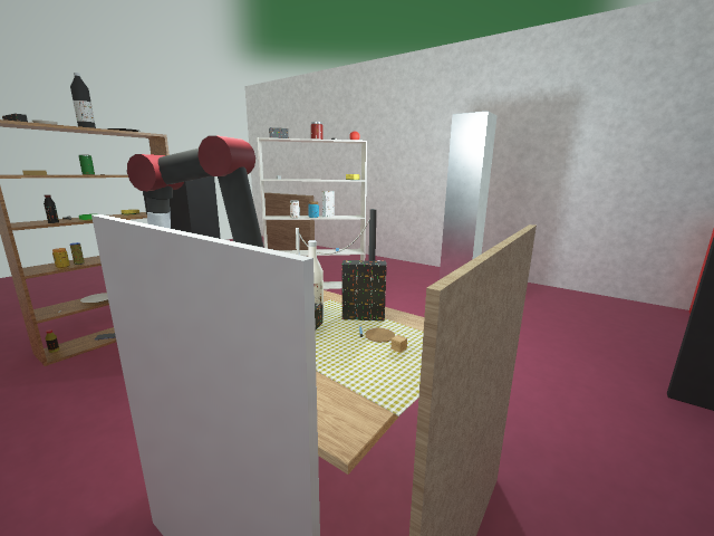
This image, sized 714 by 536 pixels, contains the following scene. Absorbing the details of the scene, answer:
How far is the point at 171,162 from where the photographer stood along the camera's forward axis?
0.951 m

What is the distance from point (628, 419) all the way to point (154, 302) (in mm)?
2112

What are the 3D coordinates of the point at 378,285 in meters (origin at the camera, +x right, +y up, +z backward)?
(0.081, -0.064, -1.271)

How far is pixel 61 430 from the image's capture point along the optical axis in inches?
61.40

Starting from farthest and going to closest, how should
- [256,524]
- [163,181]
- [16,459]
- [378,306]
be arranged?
[16,459]
[378,306]
[163,181]
[256,524]

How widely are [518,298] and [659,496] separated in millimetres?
1037

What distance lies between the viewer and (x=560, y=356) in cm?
223.7

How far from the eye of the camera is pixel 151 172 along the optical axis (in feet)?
3.137

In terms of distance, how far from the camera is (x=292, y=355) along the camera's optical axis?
1.676 ft

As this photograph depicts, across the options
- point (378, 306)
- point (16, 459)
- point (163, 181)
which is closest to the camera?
point (163, 181)

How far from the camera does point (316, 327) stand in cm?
122.8

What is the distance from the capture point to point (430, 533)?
63.5 centimetres

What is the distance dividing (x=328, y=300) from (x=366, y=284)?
11.66 inches

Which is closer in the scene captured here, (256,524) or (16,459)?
(256,524)

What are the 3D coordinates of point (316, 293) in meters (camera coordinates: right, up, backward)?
(-0.153, -0.094, -1.277)

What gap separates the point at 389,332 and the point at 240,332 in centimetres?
71.3

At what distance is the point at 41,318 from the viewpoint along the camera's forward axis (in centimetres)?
202.8

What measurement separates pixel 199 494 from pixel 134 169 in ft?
2.909

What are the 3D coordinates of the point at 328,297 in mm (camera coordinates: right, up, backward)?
(-130, -135, -1554)

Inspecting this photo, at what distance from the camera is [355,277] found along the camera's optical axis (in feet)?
4.158

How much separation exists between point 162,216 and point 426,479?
988 mm

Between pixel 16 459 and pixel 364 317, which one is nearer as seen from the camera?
pixel 364 317
